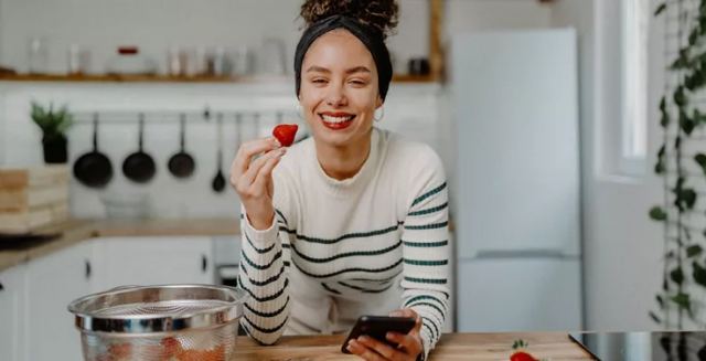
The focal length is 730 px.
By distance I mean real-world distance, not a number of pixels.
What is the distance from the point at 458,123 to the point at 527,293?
0.76 metres

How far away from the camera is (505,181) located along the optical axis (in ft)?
9.81

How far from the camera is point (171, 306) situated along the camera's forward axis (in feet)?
3.40

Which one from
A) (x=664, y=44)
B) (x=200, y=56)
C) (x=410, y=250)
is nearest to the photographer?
(x=410, y=250)

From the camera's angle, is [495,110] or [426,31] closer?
[495,110]

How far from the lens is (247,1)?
11.7 feet

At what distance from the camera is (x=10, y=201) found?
8.02ft

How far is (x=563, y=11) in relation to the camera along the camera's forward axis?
3348 mm

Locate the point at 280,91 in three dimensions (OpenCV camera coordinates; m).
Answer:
(-0.35, -0.43, 3.53)

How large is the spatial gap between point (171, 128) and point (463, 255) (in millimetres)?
1577

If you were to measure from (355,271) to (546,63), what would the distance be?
6.01ft

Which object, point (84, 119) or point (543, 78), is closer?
point (543, 78)

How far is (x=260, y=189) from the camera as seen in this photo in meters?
1.09

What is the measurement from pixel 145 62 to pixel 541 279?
6.68 feet

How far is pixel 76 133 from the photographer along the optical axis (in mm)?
3555

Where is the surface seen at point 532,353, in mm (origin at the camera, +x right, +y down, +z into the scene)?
(276, 266, 1121)

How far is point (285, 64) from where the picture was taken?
3469 mm

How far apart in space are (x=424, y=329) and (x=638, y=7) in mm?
1956

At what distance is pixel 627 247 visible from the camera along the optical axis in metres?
2.61

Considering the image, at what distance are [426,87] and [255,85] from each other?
0.84 m

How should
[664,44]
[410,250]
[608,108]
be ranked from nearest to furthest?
[410,250], [664,44], [608,108]

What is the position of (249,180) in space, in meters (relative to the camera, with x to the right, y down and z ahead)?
(-0.15, 0.00, 1.09)

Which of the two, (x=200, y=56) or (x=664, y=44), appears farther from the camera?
(x=200, y=56)
